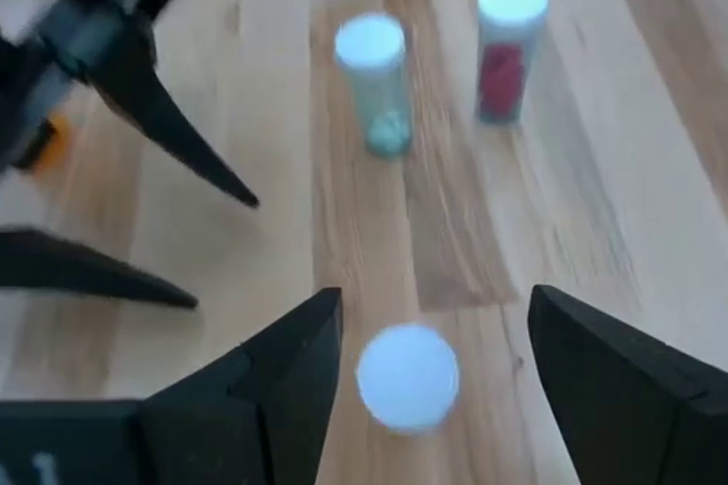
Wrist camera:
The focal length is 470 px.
Plotting raw top-origin pixel (x, y) centers on a standard y-up chart, which point sits nearer the chart's top, the white cap at column 407, row 377 or the teal bottle at column 375, row 83?
A) the white cap B) the teal bottle
-> A
A caption banner slides in from one edge of the photo. From which edge, top or bottom, must it come to cover the white cap at column 407, row 377 before the teal bottle at column 375, row 83?
A) bottom B) top
-> A
To bring the camera into contact with one of the teal bottle at column 375, row 83 or the white cap at column 407, row 377, which needs more travel?
A) the white cap B) the teal bottle
-> B
